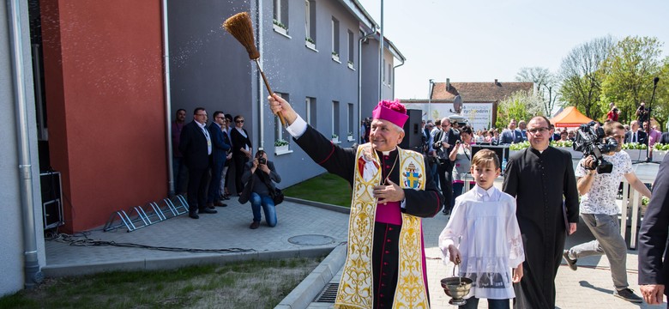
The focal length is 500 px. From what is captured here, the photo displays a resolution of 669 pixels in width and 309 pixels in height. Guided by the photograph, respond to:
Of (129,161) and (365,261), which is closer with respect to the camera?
(365,261)

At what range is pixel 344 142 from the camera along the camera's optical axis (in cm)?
2014

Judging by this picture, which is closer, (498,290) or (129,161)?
(498,290)

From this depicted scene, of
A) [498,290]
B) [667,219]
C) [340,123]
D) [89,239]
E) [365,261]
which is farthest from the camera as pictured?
[340,123]

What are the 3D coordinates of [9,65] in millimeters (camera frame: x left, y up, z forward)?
(3375, 920, 5230)

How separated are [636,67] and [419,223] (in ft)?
159

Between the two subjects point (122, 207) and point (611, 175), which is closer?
point (611, 175)

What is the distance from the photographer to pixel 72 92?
740 centimetres

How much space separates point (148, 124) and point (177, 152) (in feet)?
3.68

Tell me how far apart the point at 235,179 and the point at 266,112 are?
1871 mm

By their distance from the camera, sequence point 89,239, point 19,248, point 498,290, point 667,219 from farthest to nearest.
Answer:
point 89,239
point 19,248
point 498,290
point 667,219

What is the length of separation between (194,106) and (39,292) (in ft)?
23.9

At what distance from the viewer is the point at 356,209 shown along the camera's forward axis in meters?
3.46

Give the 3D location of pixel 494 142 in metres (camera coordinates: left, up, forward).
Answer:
(-6.56, 0.51, 20.70)

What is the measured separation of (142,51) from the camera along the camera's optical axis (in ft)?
30.3

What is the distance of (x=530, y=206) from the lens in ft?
14.8

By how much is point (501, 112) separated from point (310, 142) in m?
76.1

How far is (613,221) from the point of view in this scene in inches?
216

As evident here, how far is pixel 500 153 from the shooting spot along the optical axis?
38.1 feet

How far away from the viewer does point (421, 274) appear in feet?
11.3

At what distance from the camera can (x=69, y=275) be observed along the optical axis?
5879 millimetres

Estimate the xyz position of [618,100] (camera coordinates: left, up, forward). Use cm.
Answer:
(-2494, 470, 4425)

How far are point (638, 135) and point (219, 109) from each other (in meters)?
13.1
